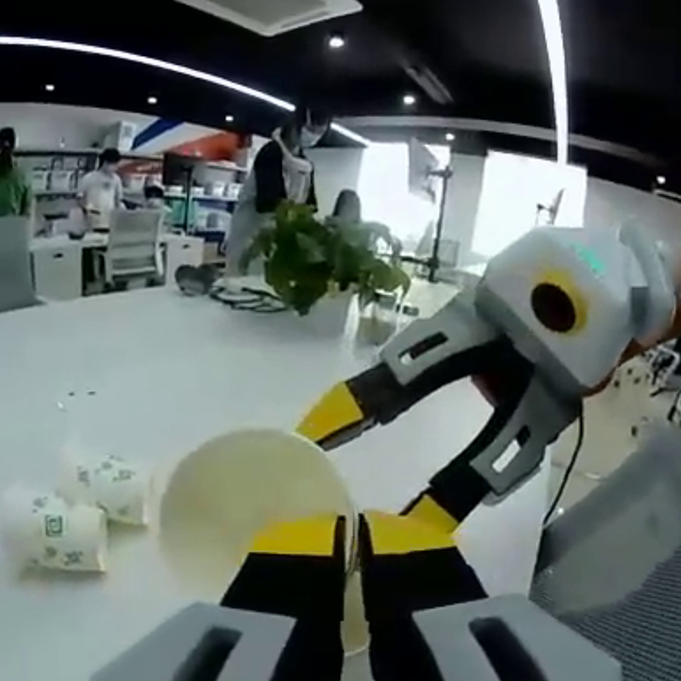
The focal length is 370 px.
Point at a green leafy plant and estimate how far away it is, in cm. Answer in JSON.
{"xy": [313, 258], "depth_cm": 77.1}
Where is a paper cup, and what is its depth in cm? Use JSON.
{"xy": [246, 480], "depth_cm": 11.6}
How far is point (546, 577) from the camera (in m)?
0.29
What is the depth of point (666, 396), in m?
2.96
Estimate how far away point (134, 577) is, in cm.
21.9
